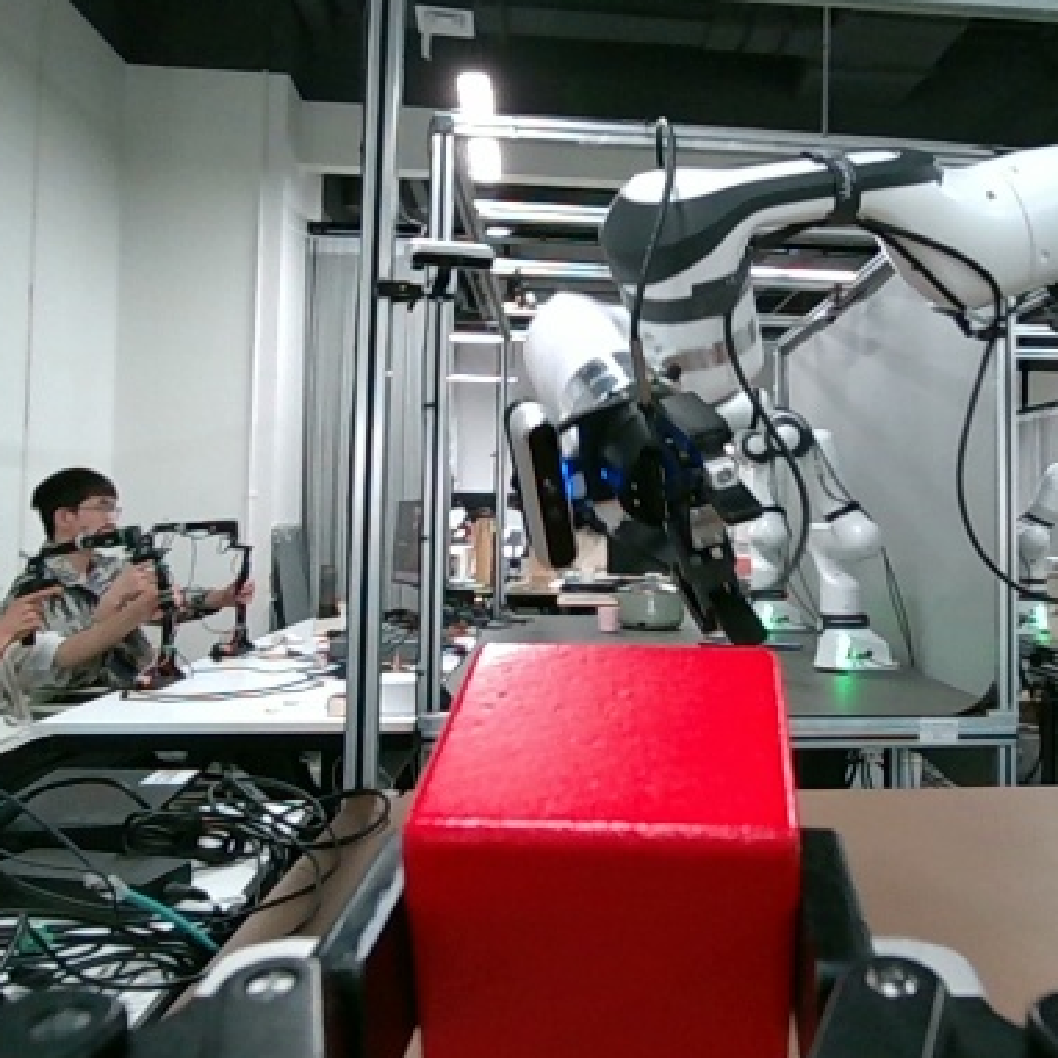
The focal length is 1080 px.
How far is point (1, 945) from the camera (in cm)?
86.2
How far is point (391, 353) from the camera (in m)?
1.50
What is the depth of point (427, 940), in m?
0.13
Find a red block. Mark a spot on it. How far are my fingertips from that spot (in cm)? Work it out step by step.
Where the fingertips would meet: pixel (608, 885), depth: about 16.4 cm
Red block: pixel (602, 876), depth: about 12.5 cm
Ahead = object depth - fingertip depth = 12.5 - 16.4 = -3.9 cm
Right of the fingertips: about 0.2 cm
Down from the fingertips: about -1.6 cm
Total distance = sqrt(ahead^2 + right^2 + down^2) = sqrt((-3.9)^2 + 0.2^2 + (-1.6)^2) = 4.2 cm
